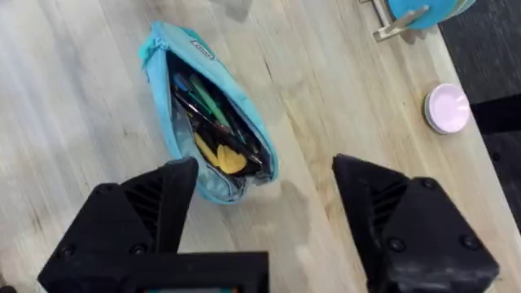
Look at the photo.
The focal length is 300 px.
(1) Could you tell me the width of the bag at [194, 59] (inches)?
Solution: 3.8in
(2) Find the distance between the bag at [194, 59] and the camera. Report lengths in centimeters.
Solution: 31.2cm
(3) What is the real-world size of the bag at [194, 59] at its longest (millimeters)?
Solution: 219mm
